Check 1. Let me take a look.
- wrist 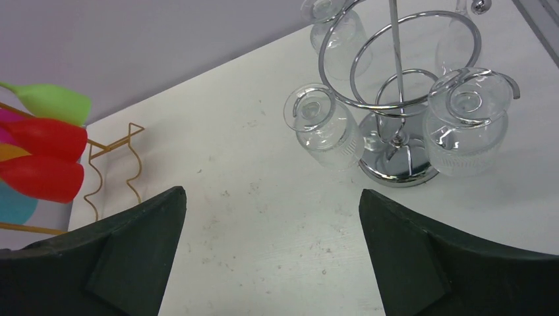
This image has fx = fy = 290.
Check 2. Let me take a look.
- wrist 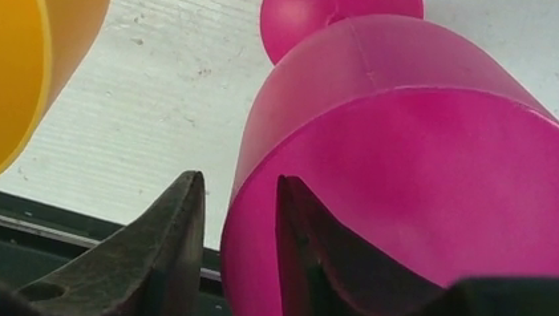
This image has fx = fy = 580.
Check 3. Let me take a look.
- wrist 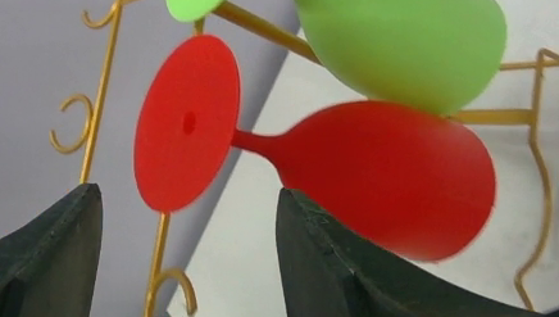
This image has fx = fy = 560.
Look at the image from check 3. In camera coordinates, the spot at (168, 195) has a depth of 0.214 m.
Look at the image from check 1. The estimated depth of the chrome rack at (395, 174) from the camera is 0.443 m.
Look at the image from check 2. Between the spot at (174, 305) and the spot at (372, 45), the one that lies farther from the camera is the spot at (372, 45).
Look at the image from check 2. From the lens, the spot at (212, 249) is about 0.339 m away.
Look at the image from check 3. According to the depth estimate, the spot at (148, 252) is 0.724 m from the camera.
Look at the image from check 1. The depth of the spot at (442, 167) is 0.289 m.
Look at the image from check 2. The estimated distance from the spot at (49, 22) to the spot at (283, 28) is 0.178 m.
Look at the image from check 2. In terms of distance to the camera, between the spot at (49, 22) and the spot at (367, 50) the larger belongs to the spot at (367, 50).
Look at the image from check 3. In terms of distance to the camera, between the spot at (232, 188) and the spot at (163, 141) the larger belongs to the spot at (232, 188).
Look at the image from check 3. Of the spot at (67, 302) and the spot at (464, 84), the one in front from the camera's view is the spot at (67, 302).
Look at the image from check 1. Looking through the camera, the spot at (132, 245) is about 0.094 m away.
